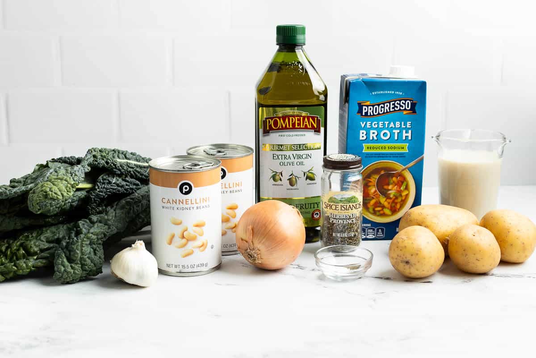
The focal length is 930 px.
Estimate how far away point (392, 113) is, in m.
1.095
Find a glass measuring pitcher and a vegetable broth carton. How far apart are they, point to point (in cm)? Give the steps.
Glass measuring pitcher: at (469, 168), depth: about 112.0 cm
Vegetable broth carton: at (385, 143), depth: about 110.3 cm
Difference in the image plane: about 10.7 cm
Depth difference = 112.0 - 110.3 = 1.7 cm
Total distance = sqrt(difference in the image plane^2 + depth difference^2) = sqrt(10.7^2 + 1.7^2) = 10.8 cm
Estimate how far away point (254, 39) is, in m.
1.356
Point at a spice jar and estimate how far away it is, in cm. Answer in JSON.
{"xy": [342, 200], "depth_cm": 105.2}
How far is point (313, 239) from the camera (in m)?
1.136
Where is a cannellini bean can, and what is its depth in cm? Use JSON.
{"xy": [185, 214], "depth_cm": 98.6}
